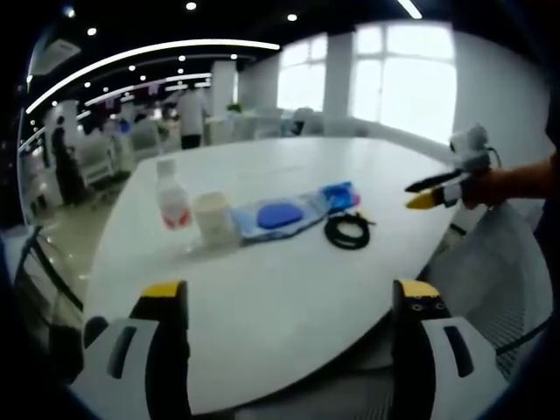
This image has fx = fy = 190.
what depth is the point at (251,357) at 16.4 centimeters
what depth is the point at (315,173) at 69.9 centimeters
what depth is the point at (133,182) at 56.1 centimeters
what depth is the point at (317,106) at 335.1 centimeters
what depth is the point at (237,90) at 551.5 centimeters
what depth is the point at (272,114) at 254.9 centimeters
